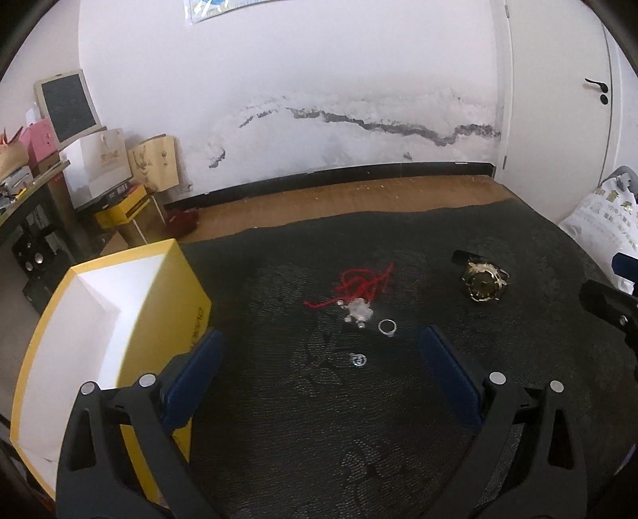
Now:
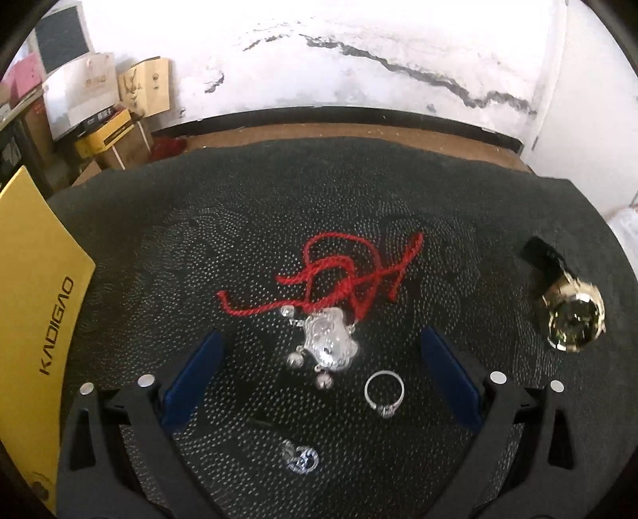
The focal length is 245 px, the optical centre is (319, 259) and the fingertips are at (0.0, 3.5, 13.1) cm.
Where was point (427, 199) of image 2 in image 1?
[398, 245]
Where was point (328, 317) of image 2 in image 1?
[358, 301]
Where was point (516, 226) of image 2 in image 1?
[454, 247]
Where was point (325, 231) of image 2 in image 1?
[349, 269]
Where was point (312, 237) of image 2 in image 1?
[343, 272]
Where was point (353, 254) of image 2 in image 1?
[364, 275]
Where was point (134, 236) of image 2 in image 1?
[236, 285]
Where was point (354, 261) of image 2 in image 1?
[365, 277]
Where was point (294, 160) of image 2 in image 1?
[323, 234]
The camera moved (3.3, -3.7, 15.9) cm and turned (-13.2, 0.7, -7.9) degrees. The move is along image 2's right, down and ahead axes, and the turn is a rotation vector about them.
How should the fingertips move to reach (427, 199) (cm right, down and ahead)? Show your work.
In image 1: (398, 245)
Lens distortion: too large to triangulate
Depth by eye ≈ 17.2 cm
Right of the camera ≈ 8.3 cm
Down from the camera ≈ -4.7 cm
From the fingertips = (right, down, depth) - fingertips = (8.3, -4.7, 17.2) - (0.0, 3.5, 13.1) = (8.3, -8.2, 4.1) cm
Between the fingers? no
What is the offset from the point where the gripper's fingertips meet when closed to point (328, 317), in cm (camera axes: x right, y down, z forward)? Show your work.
In image 1: (358, 301)
Lens distortion: small
Corrected for the turn = (358, 301) rotated by (13.2, -0.7, 7.9) degrees = (352, 249)
Disparity in y = 249 - 317 = -68 px
Pixels from centre = 249 - 259 = -10 px
Depth = (focal length × move down - pixels from centre × move ahead) / disparity = (245 × (-3.7) - (-10) × 15.9) / (-68) = (-906.5 - (-159)) / (-68) = -747.5 / (-68) = 11.0 cm
Right of the camera = (x - centre x) × depth / focal length = (328 - 319) × 11.0 / 245 = 0.4 cm
Down from the camera = (y - centre y) × depth / focal length = (317 - 259) × 11.0 / 245 = 2.6 cm
From the fingertips = (right, down, depth) - fingertips = (0.4, 2.6, 11.0) - (0.0, 3.5, 13.1) = (0.4, -0.9, -2.1) cm
Between the fingers? maybe
